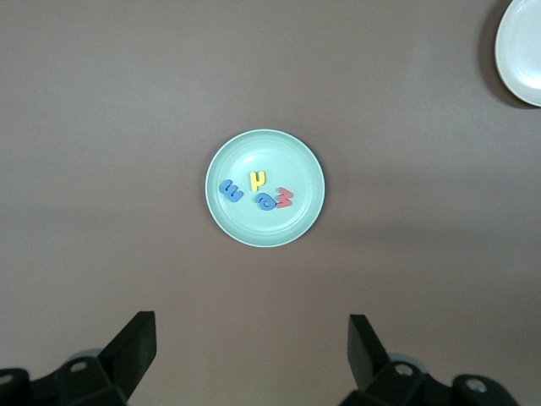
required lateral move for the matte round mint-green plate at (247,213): left
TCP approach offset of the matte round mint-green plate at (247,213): 41.7cm
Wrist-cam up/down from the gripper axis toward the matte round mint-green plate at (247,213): up
